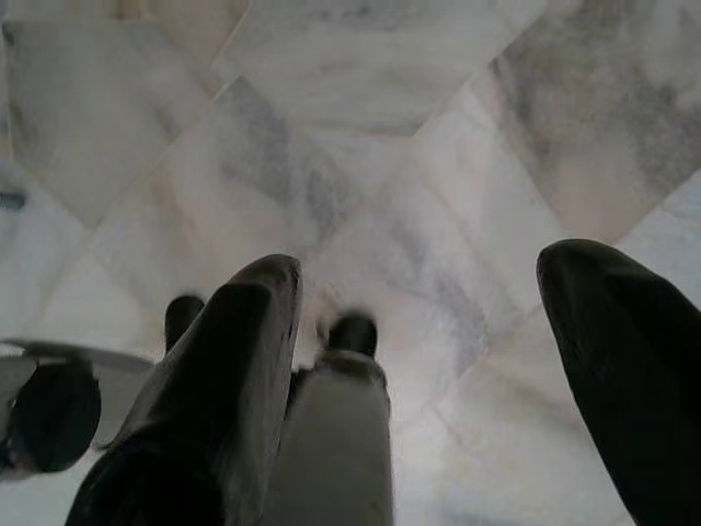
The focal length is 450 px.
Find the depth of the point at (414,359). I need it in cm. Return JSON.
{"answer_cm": 63.7}
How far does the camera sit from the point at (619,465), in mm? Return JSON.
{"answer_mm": 69}
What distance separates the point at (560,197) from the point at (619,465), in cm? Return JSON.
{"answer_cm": 61.9}
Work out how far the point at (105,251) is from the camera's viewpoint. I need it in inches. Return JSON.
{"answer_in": 26.0}
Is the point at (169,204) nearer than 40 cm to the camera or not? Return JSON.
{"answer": false}
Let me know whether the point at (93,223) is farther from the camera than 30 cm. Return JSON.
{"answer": true}
